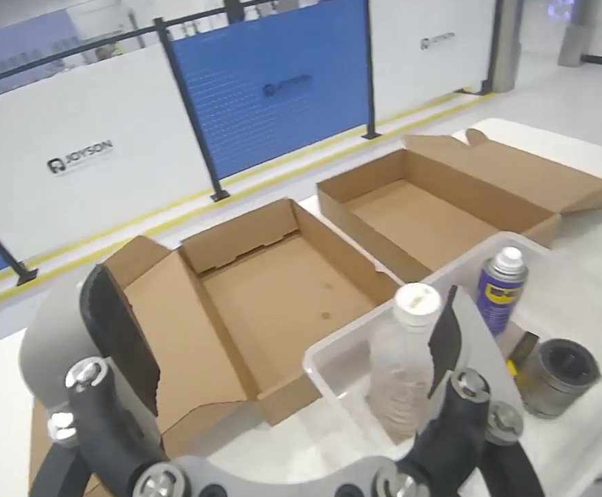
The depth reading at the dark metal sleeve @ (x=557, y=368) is 0.31 m.
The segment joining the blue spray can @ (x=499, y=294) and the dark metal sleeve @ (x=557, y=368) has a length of 0.09 m.
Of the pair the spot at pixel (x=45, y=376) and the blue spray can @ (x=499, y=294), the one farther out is the blue spray can @ (x=499, y=294).
